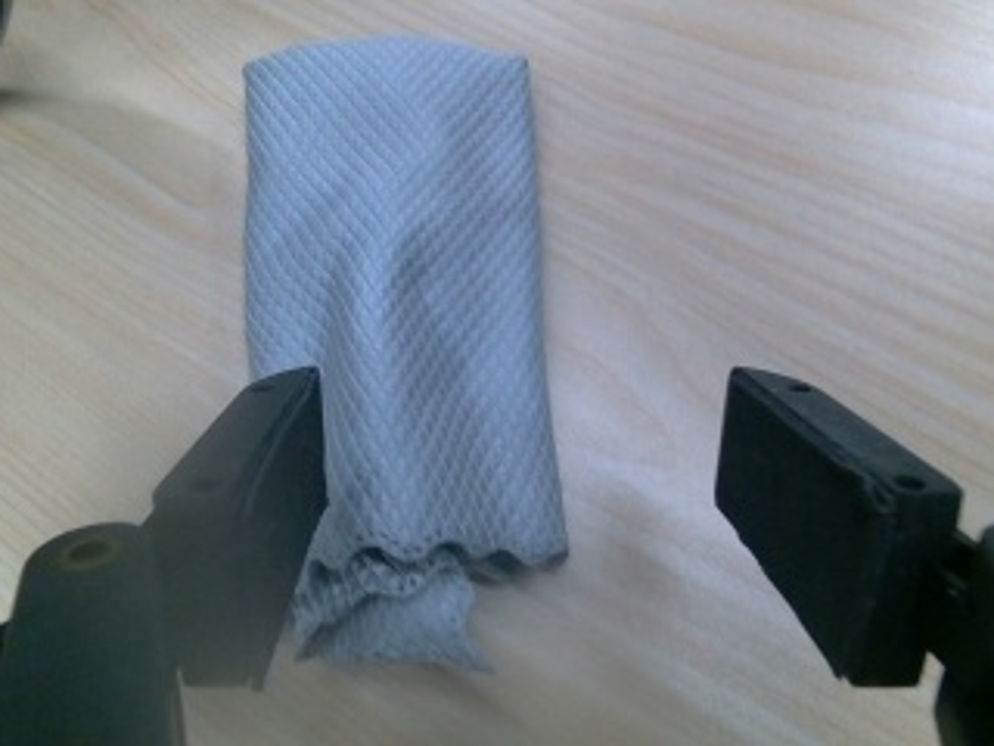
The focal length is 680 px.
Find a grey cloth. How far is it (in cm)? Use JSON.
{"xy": [389, 135], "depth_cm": 15.3}
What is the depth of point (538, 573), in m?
0.13
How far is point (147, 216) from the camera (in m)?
0.17
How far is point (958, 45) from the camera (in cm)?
17.8
